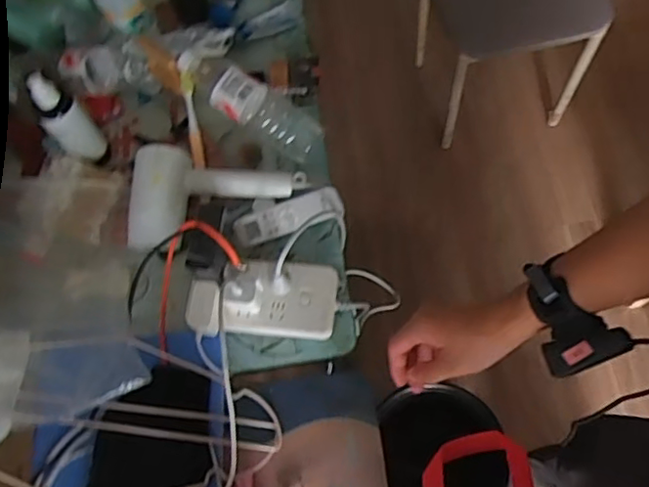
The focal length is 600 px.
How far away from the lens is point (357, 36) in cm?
200.2

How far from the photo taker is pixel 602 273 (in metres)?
0.492

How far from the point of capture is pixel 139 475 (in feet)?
2.366

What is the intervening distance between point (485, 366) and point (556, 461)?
15.86 inches

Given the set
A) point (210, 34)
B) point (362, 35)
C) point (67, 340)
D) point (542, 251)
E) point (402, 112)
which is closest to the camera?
point (67, 340)

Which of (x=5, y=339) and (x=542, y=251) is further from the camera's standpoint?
(x=542, y=251)

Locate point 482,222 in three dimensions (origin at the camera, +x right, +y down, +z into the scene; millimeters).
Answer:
(435, -58, 1660)

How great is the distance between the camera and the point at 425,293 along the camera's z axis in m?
1.452

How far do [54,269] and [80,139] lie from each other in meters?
0.181

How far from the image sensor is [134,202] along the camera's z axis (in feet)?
2.621

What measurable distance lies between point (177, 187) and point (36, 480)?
1.260ft

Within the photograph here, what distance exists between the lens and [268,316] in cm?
74.9

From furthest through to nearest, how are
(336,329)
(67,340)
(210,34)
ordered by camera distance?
(210,34), (336,329), (67,340)

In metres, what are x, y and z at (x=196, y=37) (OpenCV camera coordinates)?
(-0.187, -0.302, 0.882)

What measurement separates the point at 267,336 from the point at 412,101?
1216 mm

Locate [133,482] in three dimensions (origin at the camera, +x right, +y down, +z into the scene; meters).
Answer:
(-0.227, 0.284, 0.714)

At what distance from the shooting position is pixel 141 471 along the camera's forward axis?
724mm

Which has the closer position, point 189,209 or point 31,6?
point 189,209

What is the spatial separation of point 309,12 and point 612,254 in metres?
1.754

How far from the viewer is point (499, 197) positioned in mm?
1675

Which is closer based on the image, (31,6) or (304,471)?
(304,471)

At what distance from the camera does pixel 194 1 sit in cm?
96.8

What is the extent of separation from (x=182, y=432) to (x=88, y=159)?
1.370ft
